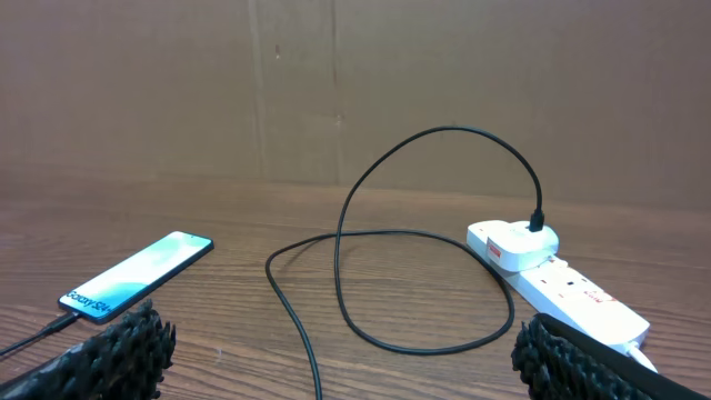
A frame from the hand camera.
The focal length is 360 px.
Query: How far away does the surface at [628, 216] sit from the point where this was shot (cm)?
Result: 53.1
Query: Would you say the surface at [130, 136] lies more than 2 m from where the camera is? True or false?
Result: false
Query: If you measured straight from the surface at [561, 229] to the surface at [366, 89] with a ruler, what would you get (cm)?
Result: 36.0
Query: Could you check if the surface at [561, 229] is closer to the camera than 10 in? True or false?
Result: false
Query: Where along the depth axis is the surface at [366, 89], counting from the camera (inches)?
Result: 23.2
